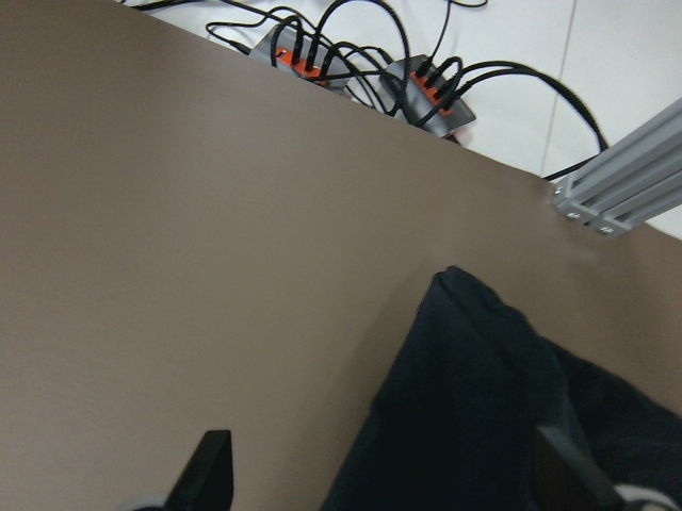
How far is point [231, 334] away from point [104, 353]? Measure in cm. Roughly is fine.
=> Around 8 cm, point to point.
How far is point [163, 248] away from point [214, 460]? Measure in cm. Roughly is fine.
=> Around 25 cm, point to point.
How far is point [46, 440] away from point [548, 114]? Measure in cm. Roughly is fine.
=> Around 59 cm, point to point.
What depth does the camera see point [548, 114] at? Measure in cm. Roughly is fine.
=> The depth is 60 cm.
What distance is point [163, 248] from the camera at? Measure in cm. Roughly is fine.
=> It's about 35 cm away.
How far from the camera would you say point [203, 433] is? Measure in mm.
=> Depth: 310 mm.
